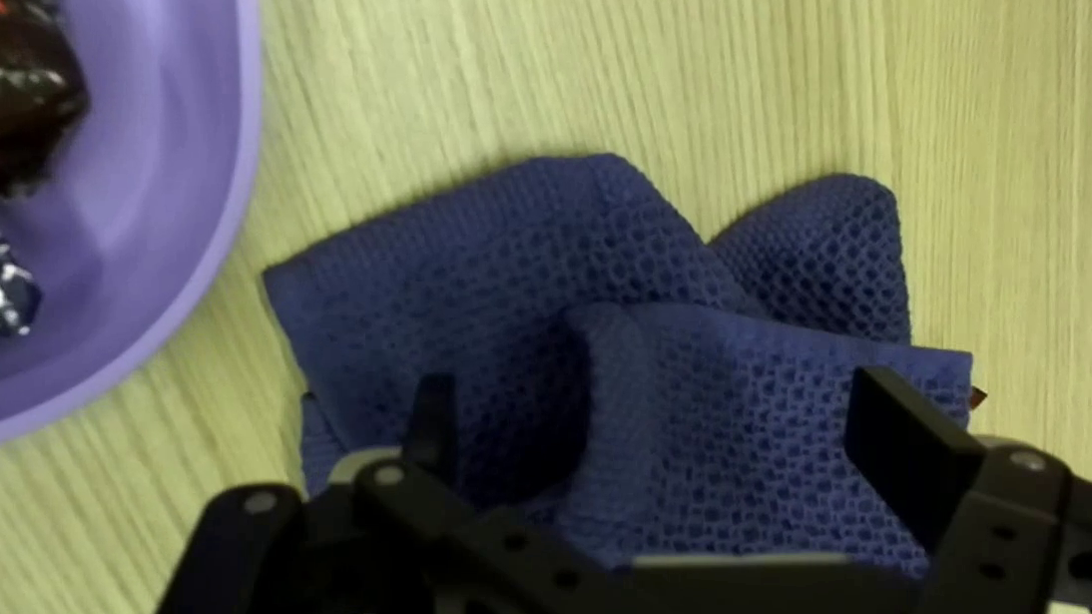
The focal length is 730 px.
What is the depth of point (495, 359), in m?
0.179
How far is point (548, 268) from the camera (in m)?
0.181
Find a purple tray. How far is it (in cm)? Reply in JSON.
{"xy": [121, 237], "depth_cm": 14.7}
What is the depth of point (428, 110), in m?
0.172
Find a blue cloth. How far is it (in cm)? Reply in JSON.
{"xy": [653, 351], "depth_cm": 18.0}
